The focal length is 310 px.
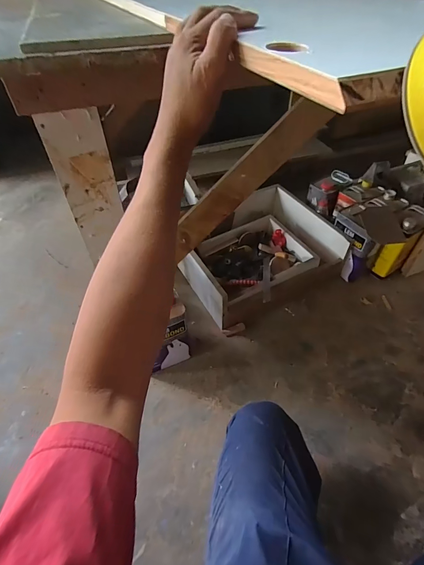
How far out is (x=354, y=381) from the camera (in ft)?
3.024

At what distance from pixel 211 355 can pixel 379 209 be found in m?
0.752

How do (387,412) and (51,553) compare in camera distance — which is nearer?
(51,553)

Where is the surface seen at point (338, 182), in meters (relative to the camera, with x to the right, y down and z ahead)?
(0.498, -0.396, 1.212)

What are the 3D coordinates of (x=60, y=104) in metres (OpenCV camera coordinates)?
(-0.237, -0.278, 0.481)

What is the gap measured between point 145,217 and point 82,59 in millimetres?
247

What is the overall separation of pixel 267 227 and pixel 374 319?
0.535 m

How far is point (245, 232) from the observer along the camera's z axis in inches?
49.84

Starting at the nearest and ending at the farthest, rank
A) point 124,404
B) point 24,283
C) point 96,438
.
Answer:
1. point 96,438
2. point 124,404
3. point 24,283

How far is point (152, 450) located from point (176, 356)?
9.95 inches

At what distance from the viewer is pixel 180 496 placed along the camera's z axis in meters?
0.748

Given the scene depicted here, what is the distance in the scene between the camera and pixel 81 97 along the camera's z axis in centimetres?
48.2

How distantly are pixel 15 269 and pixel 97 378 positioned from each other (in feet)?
4.082

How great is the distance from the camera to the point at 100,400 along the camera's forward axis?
246mm

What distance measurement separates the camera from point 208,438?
82.8 centimetres

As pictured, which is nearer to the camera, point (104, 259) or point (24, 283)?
point (104, 259)

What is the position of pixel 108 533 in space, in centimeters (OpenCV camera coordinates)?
(-6.3, 15.4, 18.9)

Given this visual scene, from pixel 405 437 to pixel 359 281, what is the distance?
55.5 centimetres

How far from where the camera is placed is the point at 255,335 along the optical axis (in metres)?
1.036

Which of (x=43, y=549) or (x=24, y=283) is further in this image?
(x=24, y=283)

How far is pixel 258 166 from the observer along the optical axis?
27.64 inches

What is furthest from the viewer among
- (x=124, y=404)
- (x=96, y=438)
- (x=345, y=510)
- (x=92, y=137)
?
(x=345, y=510)

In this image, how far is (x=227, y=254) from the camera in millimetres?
1198
